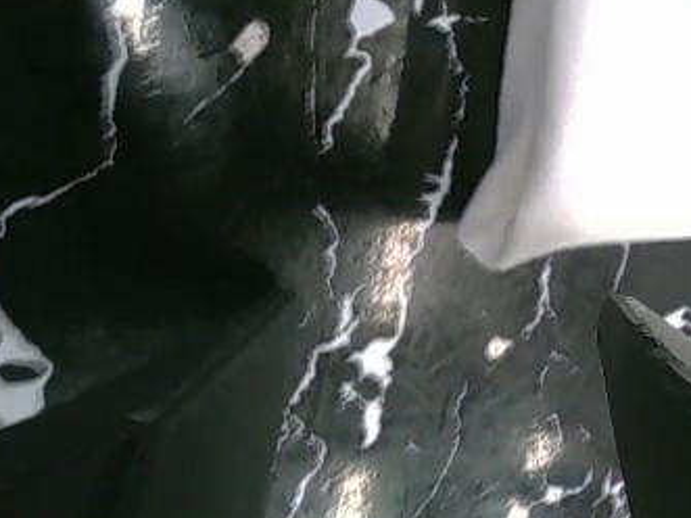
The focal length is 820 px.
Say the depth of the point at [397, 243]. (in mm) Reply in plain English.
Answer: The camera is 160 mm from the point at [397, 243].
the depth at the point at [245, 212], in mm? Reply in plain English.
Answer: 144 mm or so.
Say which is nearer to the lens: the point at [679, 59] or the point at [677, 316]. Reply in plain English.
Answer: It looks like the point at [679, 59] is nearer.
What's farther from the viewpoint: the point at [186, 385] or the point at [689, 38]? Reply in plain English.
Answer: It's the point at [689, 38].
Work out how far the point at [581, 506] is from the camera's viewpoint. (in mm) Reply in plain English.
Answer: About 223 mm from the camera.
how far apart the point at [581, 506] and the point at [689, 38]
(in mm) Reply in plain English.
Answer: About 138 mm.
